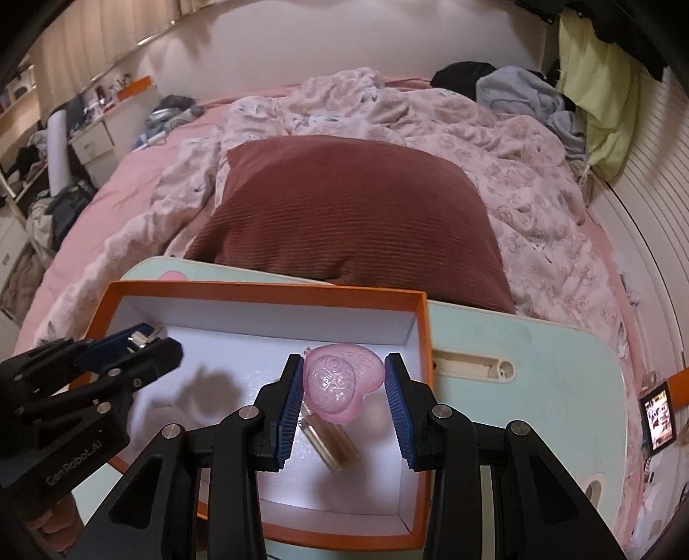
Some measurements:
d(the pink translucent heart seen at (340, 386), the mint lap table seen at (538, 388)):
17 centimeters
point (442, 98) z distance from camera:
63 centimeters
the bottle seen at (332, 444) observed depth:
14 centimeters
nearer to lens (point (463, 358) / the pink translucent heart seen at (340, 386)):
the pink translucent heart seen at (340, 386)
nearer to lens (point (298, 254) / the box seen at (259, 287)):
the box seen at (259, 287)
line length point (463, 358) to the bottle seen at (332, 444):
11 centimeters
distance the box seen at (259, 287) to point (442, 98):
86 centimeters
